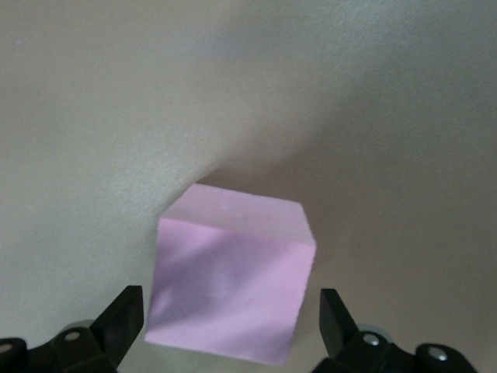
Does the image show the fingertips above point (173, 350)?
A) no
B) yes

B)

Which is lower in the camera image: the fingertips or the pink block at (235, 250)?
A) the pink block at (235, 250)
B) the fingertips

B)

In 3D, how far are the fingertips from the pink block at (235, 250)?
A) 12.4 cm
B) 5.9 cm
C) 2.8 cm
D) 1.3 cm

B)

